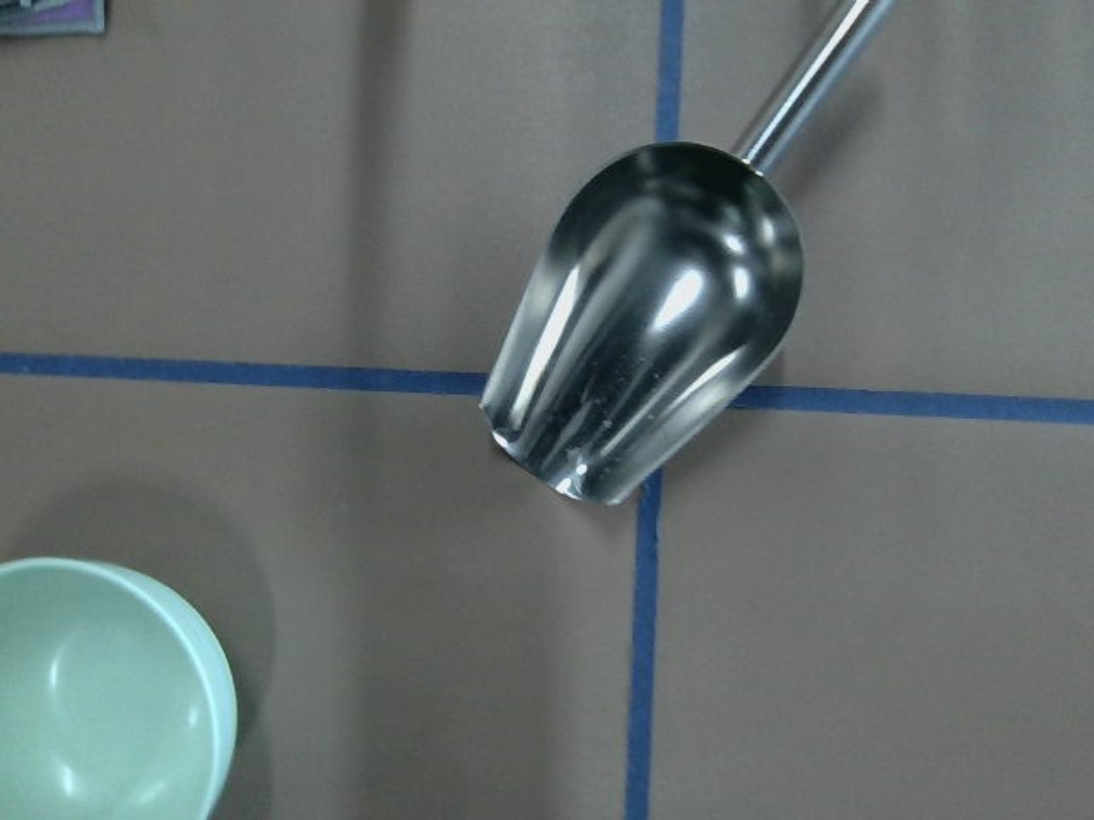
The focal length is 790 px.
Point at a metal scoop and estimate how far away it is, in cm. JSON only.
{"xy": [658, 303], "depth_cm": 31.3}
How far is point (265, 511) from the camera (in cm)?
35.3
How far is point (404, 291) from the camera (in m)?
0.350
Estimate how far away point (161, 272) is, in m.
0.361
